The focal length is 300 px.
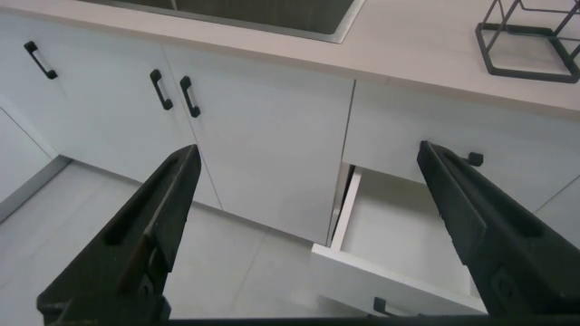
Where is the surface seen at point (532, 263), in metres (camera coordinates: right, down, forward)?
(0.060, 0.024, 0.071)

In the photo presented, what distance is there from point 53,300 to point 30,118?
4.198ft

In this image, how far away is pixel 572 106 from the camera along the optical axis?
38.6cm

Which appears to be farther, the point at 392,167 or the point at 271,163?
the point at 271,163

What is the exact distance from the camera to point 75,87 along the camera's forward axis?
31.24 inches

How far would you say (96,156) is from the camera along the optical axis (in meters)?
1.06

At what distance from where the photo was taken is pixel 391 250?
68.1cm

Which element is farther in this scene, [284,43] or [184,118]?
[184,118]

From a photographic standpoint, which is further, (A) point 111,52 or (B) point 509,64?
(A) point 111,52

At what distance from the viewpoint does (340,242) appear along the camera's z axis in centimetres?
54.8

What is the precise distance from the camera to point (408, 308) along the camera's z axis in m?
0.54

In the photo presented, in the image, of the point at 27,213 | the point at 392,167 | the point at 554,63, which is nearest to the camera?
the point at 554,63

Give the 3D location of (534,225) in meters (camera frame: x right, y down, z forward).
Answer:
(0.068, 0.017, 0.081)

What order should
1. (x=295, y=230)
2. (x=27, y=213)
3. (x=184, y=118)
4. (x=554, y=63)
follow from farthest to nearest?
(x=27, y=213)
(x=295, y=230)
(x=184, y=118)
(x=554, y=63)

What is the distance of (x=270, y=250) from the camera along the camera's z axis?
3.413ft

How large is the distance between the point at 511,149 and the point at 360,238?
13.97 inches

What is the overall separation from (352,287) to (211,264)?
59.1cm

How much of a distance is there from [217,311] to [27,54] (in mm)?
868

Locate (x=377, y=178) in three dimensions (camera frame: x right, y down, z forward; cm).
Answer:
(25.2, 3.9, 80.9)

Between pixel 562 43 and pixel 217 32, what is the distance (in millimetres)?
569

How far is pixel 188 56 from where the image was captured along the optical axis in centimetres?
56.5

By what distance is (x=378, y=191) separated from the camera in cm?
78.3

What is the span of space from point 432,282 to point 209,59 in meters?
0.64
